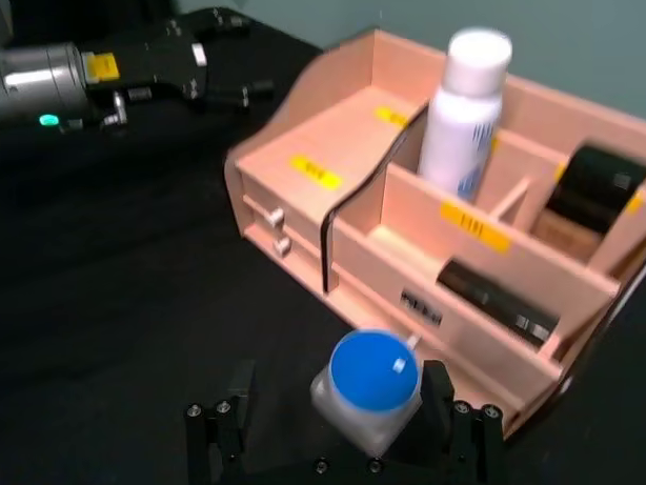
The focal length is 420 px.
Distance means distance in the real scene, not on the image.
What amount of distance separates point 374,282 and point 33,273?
12.28 inches

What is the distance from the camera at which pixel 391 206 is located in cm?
31.5

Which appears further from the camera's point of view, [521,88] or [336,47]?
[336,47]

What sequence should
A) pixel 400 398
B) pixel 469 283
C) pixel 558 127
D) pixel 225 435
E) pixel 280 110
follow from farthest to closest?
pixel 280 110 → pixel 558 127 → pixel 469 283 → pixel 400 398 → pixel 225 435

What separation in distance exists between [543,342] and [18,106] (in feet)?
1.323

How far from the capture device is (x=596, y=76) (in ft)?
1.344

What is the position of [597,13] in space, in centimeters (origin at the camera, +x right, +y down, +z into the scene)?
(25.5, -21.3, 38.3)

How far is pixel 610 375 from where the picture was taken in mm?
298

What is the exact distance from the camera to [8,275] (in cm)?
37.2

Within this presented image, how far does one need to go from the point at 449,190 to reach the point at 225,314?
0.200 metres

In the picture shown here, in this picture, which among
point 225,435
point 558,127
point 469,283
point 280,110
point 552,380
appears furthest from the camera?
point 280,110

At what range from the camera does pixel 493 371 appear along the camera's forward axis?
0.242 meters

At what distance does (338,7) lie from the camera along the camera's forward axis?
607mm

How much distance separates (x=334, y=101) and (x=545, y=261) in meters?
0.238

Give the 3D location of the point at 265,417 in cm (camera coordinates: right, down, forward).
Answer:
(-4.0, 12.1, 28.5)

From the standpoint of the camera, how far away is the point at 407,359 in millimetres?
250

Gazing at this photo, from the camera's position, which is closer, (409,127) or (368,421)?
(368,421)

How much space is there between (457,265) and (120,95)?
11.59 inches

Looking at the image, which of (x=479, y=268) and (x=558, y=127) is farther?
(x=558, y=127)

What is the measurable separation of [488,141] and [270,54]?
1.651 ft

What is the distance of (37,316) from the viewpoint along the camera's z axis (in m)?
0.343

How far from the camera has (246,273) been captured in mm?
366

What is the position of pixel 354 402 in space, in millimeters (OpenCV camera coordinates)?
(18, 91, 235)
